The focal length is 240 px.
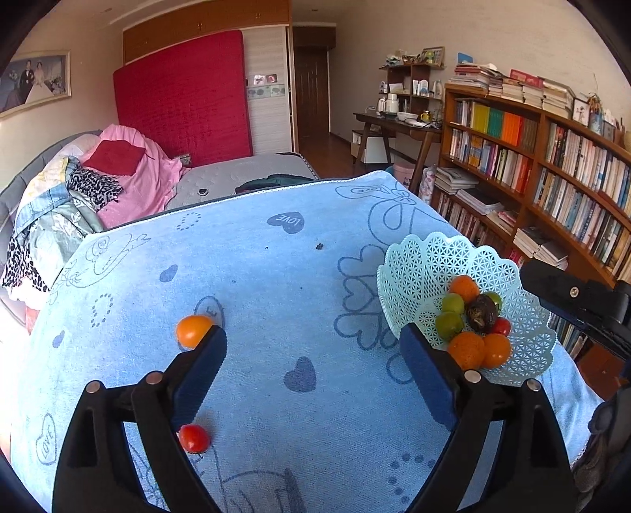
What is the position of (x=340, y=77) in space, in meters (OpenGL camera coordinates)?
(0.520, 3.473, -3.640)

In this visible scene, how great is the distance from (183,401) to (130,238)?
0.481 meters

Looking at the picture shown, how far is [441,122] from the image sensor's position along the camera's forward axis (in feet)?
4.829

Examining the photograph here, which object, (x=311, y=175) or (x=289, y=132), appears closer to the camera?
(x=311, y=175)

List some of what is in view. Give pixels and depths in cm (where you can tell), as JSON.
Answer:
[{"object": "pale green lattice basket", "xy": [418, 272], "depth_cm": 27.4}, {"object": "bookshelf", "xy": [552, 166]}, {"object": "orange fruit", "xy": [192, 330], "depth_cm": 21.7}, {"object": "blue towel", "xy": [276, 268], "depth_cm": 32.4}, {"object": "red tomato", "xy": [194, 438], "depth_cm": 13.9}]

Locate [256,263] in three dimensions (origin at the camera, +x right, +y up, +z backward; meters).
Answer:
(-0.080, -0.004, -0.334)

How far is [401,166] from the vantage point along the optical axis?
2023 mm

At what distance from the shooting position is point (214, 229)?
0.415 meters

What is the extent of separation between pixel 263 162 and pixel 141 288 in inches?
73.05

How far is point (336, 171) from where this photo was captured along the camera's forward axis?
9.271 feet

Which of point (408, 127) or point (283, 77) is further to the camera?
point (283, 77)

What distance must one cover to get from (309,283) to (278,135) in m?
3.263

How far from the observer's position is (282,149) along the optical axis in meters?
3.160

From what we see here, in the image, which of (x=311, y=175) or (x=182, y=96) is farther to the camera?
(x=182, y=96)

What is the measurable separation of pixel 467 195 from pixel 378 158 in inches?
60.63

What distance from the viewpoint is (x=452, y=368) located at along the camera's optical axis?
75mm

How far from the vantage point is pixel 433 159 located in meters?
1.763

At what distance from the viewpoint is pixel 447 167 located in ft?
4.985
